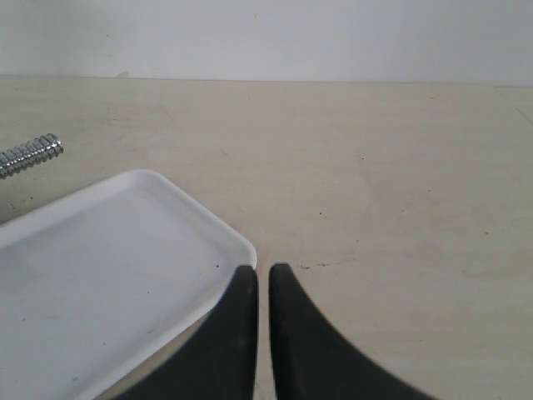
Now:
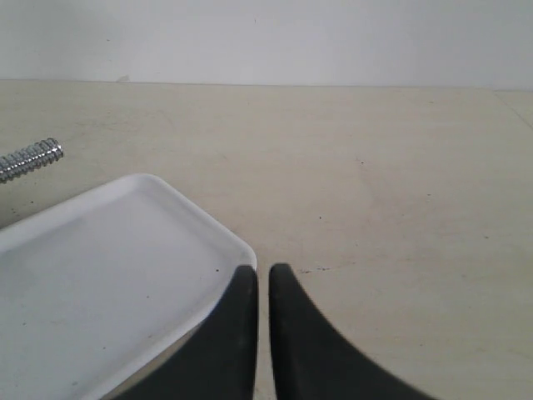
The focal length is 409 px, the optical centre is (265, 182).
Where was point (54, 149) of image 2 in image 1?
[54, 145]
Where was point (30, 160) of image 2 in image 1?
[29, 156]
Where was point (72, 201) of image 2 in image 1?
[72, 197]
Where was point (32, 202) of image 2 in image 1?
[31, 197]
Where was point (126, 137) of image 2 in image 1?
[125, 133]
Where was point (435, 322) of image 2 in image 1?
[436, 318]
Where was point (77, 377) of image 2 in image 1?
[77, 373]
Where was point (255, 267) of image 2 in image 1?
[255, 265]
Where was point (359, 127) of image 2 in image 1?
[359, 123]
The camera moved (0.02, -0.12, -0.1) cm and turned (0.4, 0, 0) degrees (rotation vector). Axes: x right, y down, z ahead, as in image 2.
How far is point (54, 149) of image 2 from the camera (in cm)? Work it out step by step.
Same point in image 1: (54, 145)
Lens distortion: small
With the camera's turn undone = (54, 145) rotated by (-0.4, 0, 0) degrees = (54, 148)
Parallax in y = 148 − 149 = -1 px, too small to triangulate
Depth by eye ≈ 40.9 cm
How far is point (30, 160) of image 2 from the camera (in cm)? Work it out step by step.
Same point in image 1: (29, 156)
Lens distortion: small
With the camera's turn undone = (29, 156) rotated by (-0.4, 0, 0) degrees = (29, 159)
Parallax in x = 29 − 30 = -1 px, too small to triangulate
Depth by eye ≈ 39.0 cm
